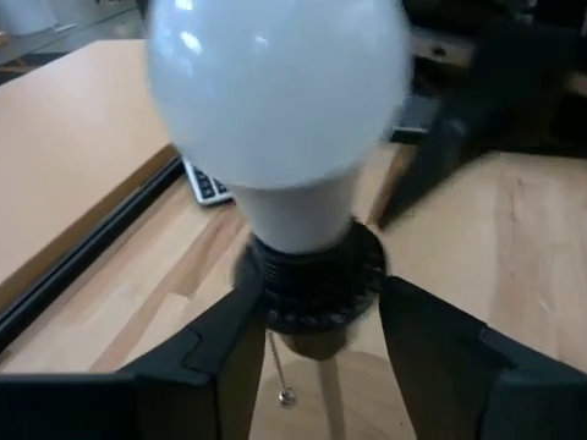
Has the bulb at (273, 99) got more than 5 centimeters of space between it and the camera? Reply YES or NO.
YES
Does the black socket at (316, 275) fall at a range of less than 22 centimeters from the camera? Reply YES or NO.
YES
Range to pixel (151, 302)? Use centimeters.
approx. 40.8 centimeters
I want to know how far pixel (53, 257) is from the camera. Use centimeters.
approx. 49.7 centimeters
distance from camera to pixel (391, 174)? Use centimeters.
approx. 52.6 centimeters
